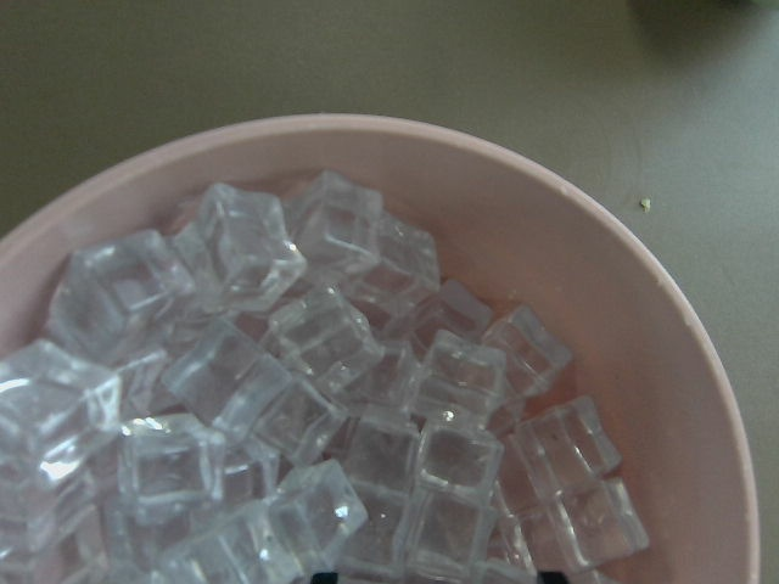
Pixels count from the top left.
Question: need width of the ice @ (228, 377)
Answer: I'd estimate 2.7 centimeters.

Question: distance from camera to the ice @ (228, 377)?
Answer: Somewhere near 15.6 centimeters.

